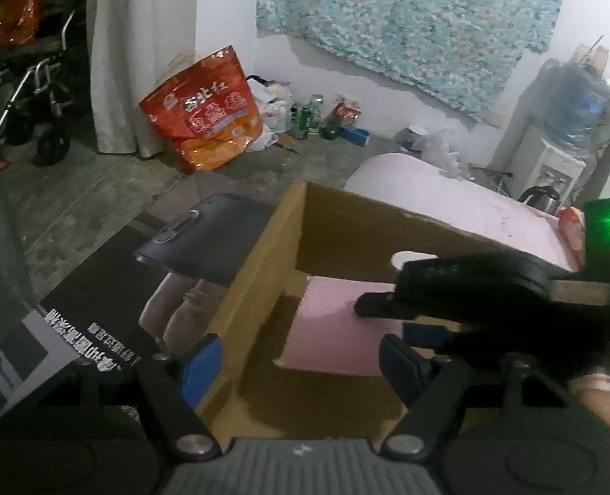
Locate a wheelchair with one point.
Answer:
[35,99]

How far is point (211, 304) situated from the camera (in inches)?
15.83

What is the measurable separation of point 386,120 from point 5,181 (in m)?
1.805

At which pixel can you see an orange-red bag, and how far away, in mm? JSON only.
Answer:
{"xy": [207, 109], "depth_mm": 1219}

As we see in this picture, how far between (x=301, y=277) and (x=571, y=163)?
5.132 ft

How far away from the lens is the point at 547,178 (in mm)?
1348

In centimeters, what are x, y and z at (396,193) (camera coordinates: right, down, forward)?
(14.6, -8.7, 55.4)

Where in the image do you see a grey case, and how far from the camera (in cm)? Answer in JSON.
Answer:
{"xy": [207, 237], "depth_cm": 47.8}

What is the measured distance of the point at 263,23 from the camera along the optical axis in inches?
57.39

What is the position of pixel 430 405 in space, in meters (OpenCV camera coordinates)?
(0.028, 0.035, 0.070)

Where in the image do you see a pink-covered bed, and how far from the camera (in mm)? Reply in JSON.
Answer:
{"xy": [451, 199], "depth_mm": 562}

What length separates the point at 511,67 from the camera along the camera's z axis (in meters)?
1.288

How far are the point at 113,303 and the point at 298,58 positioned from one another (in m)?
1.556

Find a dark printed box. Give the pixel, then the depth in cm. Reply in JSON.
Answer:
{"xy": [73, 314], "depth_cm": 35.3}

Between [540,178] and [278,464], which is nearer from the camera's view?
[278,464]

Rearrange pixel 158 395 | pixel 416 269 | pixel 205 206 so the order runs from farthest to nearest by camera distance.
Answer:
1. pixel 205 206
2. pixel 416 269
3. pixel 158 395

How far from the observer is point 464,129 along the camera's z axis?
1.580 meters

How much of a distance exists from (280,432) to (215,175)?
44.2 cm

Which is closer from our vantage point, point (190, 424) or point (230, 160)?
point (190, 424)

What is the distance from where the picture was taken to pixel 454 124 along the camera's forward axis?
5.191 ft

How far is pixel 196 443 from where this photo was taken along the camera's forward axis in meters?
0.059

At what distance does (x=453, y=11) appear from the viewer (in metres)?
1.217
